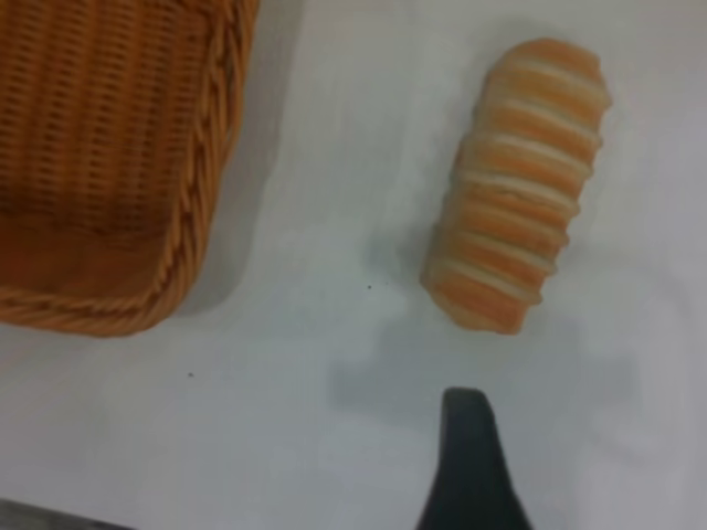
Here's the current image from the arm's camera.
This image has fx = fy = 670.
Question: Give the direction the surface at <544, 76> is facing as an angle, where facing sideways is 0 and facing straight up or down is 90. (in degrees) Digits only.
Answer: 85

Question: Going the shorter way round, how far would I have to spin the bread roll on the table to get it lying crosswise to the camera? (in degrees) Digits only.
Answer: 69

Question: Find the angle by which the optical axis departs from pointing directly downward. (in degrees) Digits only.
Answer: 2

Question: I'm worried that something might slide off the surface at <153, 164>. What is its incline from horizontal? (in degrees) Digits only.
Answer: 2

